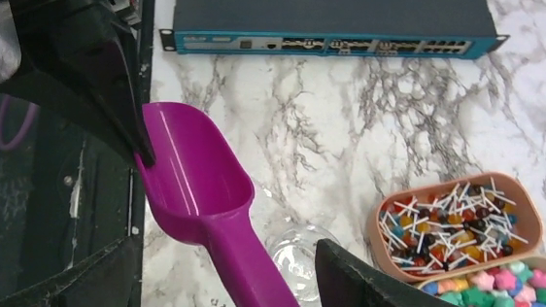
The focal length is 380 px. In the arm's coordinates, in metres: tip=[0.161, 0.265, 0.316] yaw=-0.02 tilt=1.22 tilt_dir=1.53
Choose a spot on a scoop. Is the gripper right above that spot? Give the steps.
Scoop: at (199, 188)
Going straight down, the gripper lands at: (223, 263)
Gap right in the image: about -0.015 m
Gap up in the image: about 0.058 m
Image right, in the arm's axes = (cos(yaw), sin(yaw)) = (cos(-0.02), sin(-0.02)) = (1.000, -0.020)
Image up, in the arm's axes = (-sin(yaw), cos(yaw)) = (0.020, 1.000)
Move = gap right * image right + gap up * image up = -0.015 * (1.000, -0.020) + 0.058 * (0.020, 1.000) = (-0.014, 0.058) m
New position = tip + move = (0.161, 0.265) + (-0.014, 0.058) = (0.147, 0.323) m
Distance to move = sqrt((-0.014)^2 + 0.058^2) = 0.060 m
Lined up (within 0.02 m)? 0.060 >= 0.02, so no
